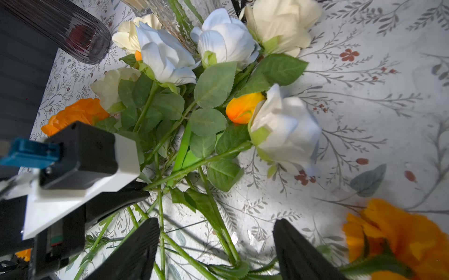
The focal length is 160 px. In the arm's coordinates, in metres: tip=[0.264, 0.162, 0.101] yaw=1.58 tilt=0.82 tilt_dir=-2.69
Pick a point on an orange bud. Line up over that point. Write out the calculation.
Orange bud: at (243, 108)
Spot straight below the gripper: (253, 206)
Gap right in the image ≈ 0.001 m
Gap up in the image ≈ 0.097 m
Image right, in the arm's axes = (cos(yaw), sin(yaw)) = (cos(1.58), sin(1.58)) = (-0.009, 1.000)
Image up, in the arm's axes = (-sin(yaw), cos(yaw)) = (-1.000, -0.009)
Move = gap right * image right + gap up * image up = 0.001 * (-0.009, 1.000) + 0.097 * (-1.000, -0.009) = (-0.097, 0.000) m
New position = tip + move = (0.264, 0.162) + (-0.097, 0.000) = (0.167, 0.162) m
Length of the move = sqrt((-0.097)^2 + 0.000^2) = 0.097 m
Lined up before the move (within 0.02 m)? 0.097 >= 0.02, so no
